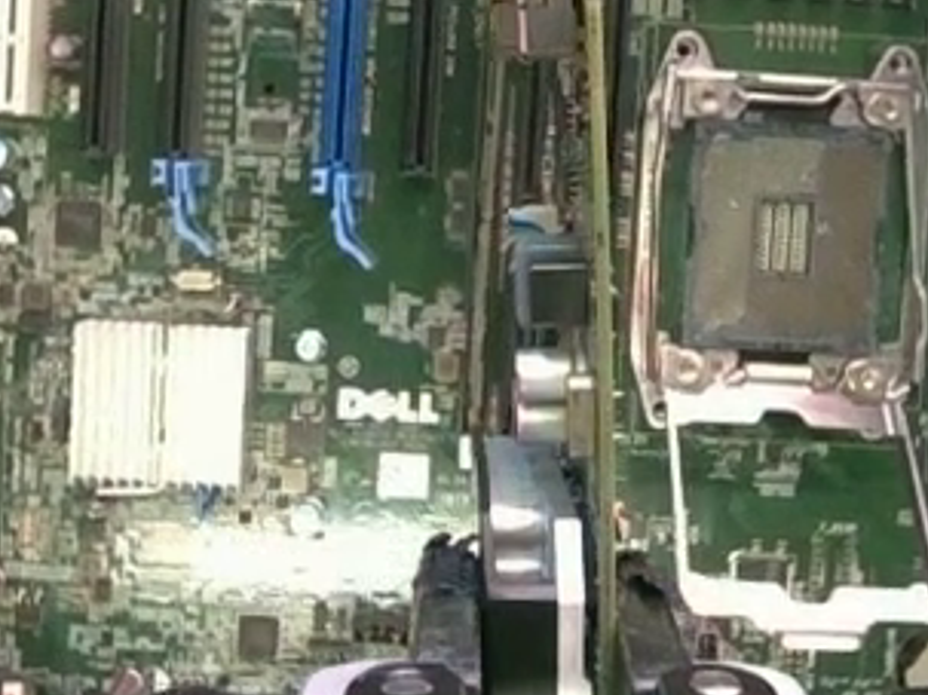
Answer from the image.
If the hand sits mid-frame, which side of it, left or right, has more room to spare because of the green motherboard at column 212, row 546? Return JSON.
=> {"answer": "right"}
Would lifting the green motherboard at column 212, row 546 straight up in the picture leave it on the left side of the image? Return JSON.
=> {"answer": "yes"}
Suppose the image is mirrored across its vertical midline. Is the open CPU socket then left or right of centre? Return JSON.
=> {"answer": "left"}
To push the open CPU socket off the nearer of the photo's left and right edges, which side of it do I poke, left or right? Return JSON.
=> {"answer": "left"}
